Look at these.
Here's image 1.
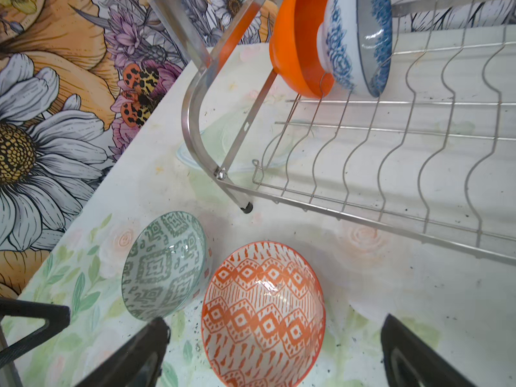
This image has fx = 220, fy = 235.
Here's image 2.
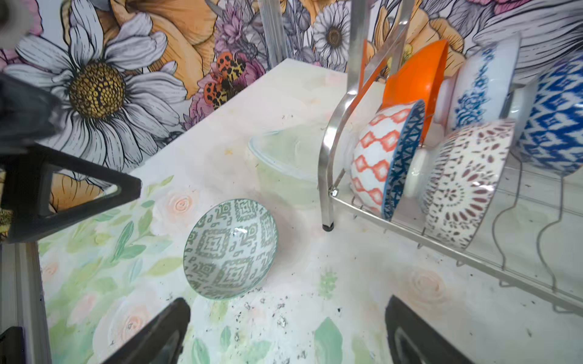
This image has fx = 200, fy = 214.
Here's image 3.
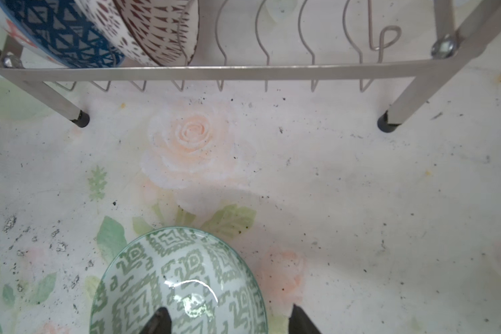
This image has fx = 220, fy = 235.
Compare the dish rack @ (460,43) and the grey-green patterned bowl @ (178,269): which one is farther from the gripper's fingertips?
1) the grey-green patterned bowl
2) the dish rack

2

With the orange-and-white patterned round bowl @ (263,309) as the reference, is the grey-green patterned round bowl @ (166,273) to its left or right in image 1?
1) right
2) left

2

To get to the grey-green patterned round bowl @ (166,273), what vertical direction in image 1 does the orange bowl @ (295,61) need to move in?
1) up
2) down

2

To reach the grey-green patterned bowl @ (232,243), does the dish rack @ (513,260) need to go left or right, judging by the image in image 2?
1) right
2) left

2

